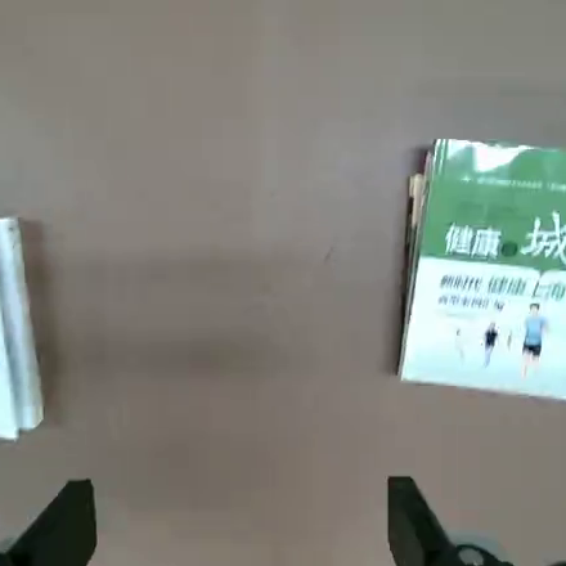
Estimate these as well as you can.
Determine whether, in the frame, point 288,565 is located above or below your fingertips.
In the frame, point 288,565 is below the fingertips.
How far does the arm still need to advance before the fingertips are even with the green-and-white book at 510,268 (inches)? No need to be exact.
About 13 inches, forward only.
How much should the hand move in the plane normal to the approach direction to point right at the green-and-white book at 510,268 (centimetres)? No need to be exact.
You'd move 24 centimetres right and 5 centimetres up.
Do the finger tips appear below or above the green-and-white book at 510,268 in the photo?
The finger tips appear below the green-and-white book at 510,268 in the photo.
